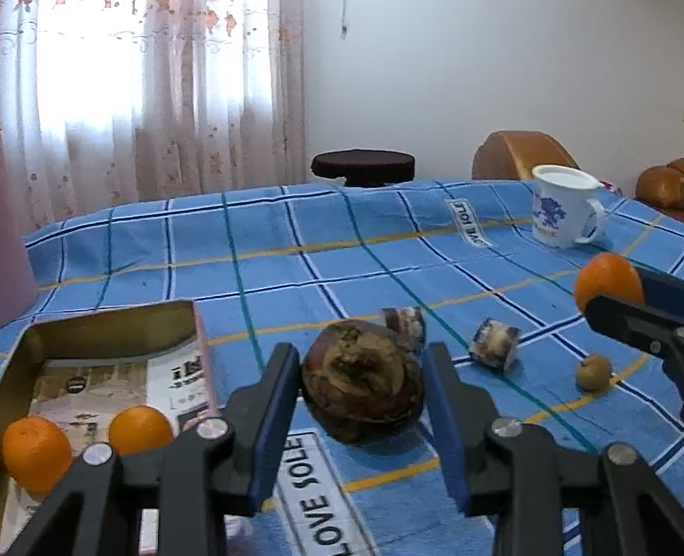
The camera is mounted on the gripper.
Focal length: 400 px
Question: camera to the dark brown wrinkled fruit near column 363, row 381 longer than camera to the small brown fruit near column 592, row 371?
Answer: no

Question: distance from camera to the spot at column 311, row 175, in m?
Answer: 2.589 meters.

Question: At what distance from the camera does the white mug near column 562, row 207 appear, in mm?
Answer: 453 millimeters.

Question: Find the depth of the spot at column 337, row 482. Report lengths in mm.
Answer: I'd estimate 189 millimeters.

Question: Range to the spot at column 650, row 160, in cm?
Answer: Maybe 204.5 centimeters.

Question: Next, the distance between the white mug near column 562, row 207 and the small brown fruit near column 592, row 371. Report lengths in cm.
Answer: approx 29.9 centimeters

